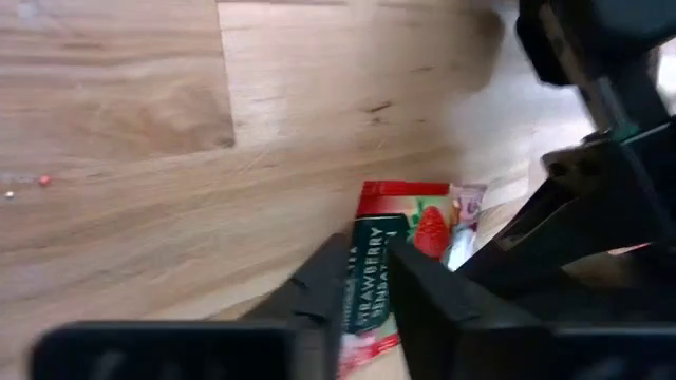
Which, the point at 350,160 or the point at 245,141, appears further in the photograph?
the point at 350,160

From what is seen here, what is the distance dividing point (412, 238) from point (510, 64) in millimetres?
91

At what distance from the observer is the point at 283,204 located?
3.94 inches

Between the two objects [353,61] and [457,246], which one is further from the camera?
[457,246]

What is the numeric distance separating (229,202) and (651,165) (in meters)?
0.118

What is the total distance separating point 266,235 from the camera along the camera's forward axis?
0.099 meters

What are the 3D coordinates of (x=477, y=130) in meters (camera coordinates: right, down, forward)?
(0.059, -0.027, 0.147)

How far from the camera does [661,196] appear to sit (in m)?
0.095

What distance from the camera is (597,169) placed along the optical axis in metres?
0.099

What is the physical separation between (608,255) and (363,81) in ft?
0.354

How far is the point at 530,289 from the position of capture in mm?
117

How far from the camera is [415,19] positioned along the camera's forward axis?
0.379ft

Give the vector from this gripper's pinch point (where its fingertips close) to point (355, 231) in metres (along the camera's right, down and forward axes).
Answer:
(-0.005, -0.006, 0.008)

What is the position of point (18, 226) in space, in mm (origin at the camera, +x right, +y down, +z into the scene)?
(-64, 7, 67)

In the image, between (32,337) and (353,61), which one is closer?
(32,337)

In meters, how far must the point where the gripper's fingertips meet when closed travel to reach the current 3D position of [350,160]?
0.030

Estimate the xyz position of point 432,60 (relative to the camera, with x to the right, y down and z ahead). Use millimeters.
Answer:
(33, -48, 124)

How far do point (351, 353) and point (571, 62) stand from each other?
12.9cm

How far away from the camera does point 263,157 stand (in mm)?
94

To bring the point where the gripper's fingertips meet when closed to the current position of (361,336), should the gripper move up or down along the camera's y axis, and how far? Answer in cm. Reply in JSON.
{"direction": "down", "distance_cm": 3.5}

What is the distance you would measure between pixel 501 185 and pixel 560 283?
0.061 meters

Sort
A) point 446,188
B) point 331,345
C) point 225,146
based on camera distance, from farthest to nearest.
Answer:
point 446,188
point 225,146
point 331,345

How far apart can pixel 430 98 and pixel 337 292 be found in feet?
0.285

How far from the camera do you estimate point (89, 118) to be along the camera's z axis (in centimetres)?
7.1

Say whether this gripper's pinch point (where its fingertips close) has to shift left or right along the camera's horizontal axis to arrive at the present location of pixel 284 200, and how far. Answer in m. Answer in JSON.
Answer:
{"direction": "left", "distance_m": 0.026}

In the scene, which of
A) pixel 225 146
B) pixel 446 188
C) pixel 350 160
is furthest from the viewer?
pixel 446 188

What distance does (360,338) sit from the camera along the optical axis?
0.421 ft
